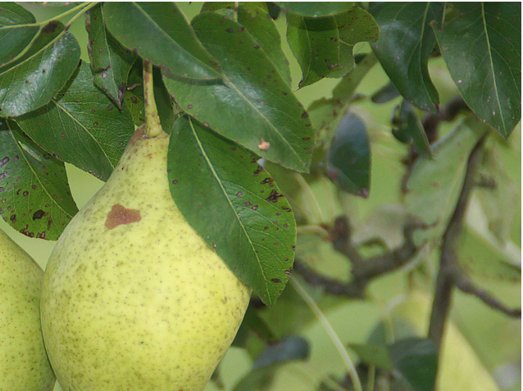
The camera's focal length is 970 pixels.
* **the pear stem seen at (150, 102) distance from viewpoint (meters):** 0.316
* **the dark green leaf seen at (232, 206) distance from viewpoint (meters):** 0.303
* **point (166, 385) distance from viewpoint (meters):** 0.300
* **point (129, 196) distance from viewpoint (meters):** 0.308
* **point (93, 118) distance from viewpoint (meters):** 0.337
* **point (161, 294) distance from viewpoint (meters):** 0.295
